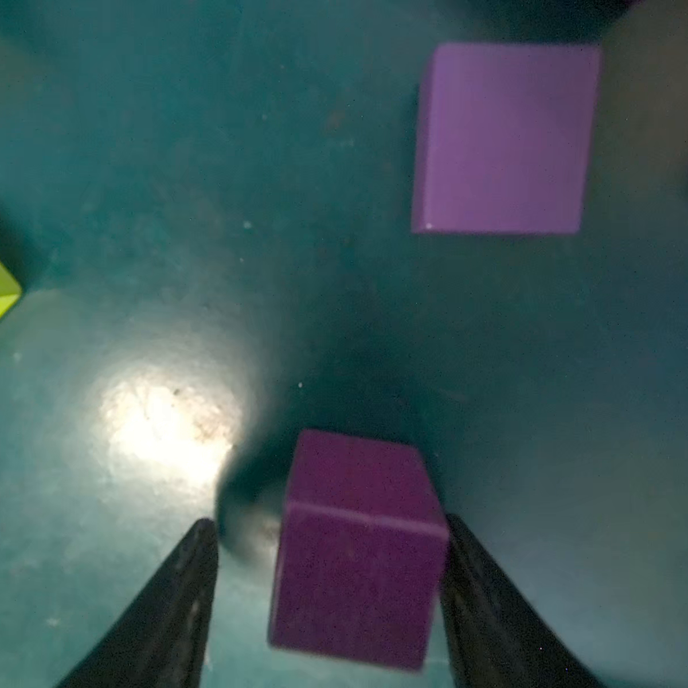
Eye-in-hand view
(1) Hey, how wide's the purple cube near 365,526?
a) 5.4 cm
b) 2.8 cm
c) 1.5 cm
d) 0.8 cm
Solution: b) 2.8 cm
